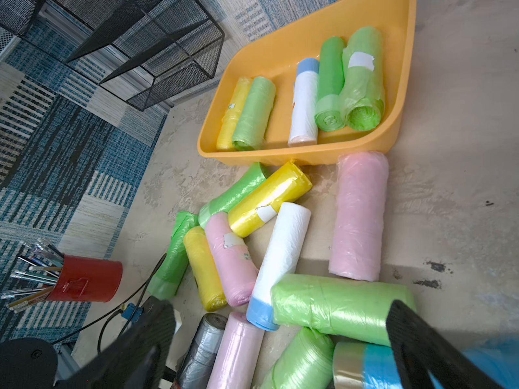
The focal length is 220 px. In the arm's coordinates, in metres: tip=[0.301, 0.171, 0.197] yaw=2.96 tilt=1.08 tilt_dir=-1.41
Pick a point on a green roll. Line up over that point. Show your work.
Green roll: at (337, 306)
Where the gripper would land: (363, 322)
Error right in the picture ≈ -0.022 m
Error up in the picture ≈ 0.012 m
Picture right, in the arm's axes = (cos(yaw), sin(yaw)) = (cos(2.96), sin(2.96)) = (-0.984, 0.181)
Picture up, in the arm's axes = (-sin(yaw), cos(yaw)) = (-0.181, -0.984)
Move = error right × picture right + error up × picture up = -0.022 × (-0.984, 0.181) + 0.012 × (-0.181, -0.984) = (0.019, -0.016) m
Goal = tip + move = (0.301, 0.171) + (0.019, -0.016) = (0.320, 0.155) m
Distance to move = √(0.019² + (-0.016)²) = 0.025 m
Lined up to begin with (within 0.02 m)? 0.025 ≥ 0.02, so no
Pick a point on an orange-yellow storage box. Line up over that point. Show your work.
Orange-yellow storage box: at (309, 156)
Where the gripper would land: (363, 322)
Error right in the picture ≈ -0.033 m
Error up in the picture ≈ 0.177 m
Picture right, in the arm's axes = (cos(yaw), sin(yaw)) = (cos(2.96), sin(2.96)) = (-0.984, 0.181)
Picture up, in the arm's axes = (-sin(yaw), cos(yaw)) = (-0.181, -0.984)
Move = error right × picture right + error up × picture up = -0.033 × (-0.984, 0.181) + 0.177 × (-0.181, -0.984) = (0.000, -0.180) m
Goal = tip + move = (0.301, 0.171) + (0.000, -0.180) = (0.301, -0.009) m
Distance to move = √(0.000² + (-0.180)²) = 0.180 m
Lined up to begin with (within 0.02 m)? 0.180 ≥ 0.02, so no
